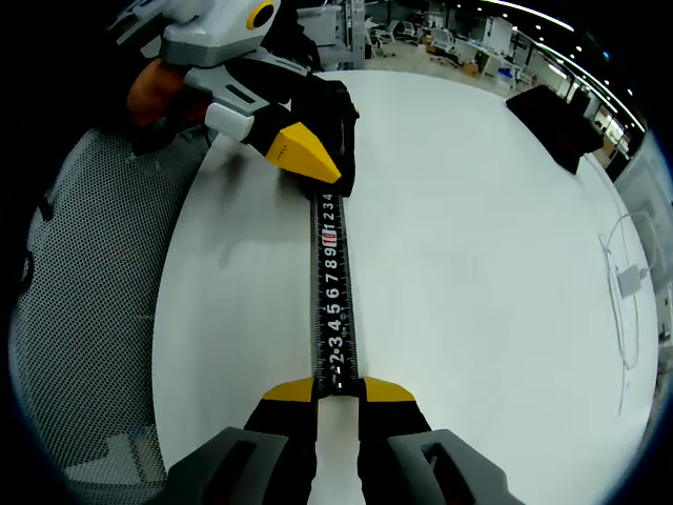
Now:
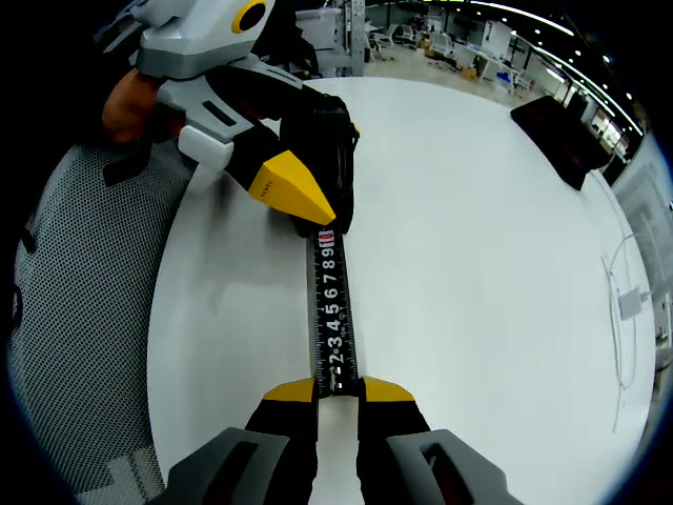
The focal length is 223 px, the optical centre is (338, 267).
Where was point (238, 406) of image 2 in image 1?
[239, 358]
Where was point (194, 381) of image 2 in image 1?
[197, 336]
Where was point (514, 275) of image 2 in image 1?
[509, 239]
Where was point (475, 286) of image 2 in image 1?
[470, 246]
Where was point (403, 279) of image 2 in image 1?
[400, 236]
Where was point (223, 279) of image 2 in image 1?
[233, 239]
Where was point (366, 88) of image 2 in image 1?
[368, 80]
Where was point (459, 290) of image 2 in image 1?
[454, 248]
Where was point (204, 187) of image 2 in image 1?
[216, 167]
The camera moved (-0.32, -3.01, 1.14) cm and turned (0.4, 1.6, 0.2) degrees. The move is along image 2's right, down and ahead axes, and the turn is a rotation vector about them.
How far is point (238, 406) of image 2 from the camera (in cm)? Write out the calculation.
Match in image 1: (239, 358)
Lens distortion: too large to triangulate
Estimated depth ≈ 11.6 cm
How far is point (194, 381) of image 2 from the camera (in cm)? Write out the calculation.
Match in image 1: (197, 336)
Lens distortion: too large to triangulate
Estimated depth ≈ 12.1 cm
